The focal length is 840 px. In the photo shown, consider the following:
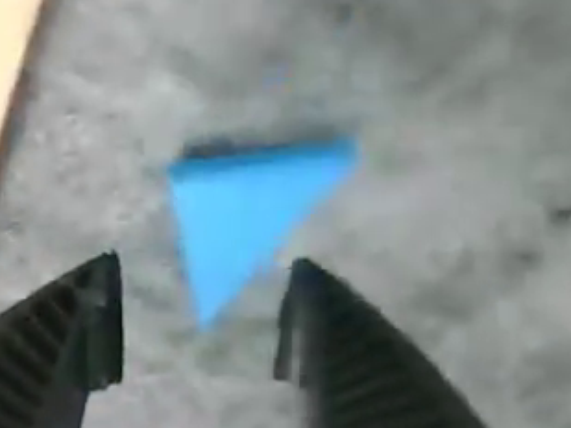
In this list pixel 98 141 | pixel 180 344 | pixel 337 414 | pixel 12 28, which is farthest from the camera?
pixel 180 344

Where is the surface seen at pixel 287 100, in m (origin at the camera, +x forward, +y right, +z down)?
(0.153, 0.000, -0.021)

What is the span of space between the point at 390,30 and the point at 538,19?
2.5 centimetres

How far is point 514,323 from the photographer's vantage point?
180 mm

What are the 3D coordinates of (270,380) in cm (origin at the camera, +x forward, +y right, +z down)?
(18.3, -0.3, 3.5)

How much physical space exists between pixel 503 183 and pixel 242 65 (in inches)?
2.14

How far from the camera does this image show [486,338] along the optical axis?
18.1 cm

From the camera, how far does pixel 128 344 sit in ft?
0.576

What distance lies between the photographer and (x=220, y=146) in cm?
15.7

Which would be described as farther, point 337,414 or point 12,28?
point 12,28

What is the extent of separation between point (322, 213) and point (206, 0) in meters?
0.048

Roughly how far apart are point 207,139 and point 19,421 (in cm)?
7.5

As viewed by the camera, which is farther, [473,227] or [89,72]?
[473,227]

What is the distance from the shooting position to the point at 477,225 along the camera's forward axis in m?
0.169

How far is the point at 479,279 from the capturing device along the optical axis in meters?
0.175

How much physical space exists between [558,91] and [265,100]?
0.170 feet

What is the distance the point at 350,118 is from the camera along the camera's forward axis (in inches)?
6.16

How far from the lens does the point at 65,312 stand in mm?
112

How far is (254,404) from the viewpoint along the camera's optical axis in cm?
18.5

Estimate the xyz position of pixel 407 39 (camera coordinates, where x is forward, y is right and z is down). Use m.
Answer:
(0.150, 0.021, -0.031)

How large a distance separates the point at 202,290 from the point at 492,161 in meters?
0.060

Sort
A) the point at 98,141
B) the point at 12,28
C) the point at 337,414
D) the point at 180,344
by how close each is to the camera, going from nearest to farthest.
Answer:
1. the point at 337,414
2. the point at 12,28
3. the point at 98,141
4. the point at 180,344

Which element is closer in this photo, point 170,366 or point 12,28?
point 12,28
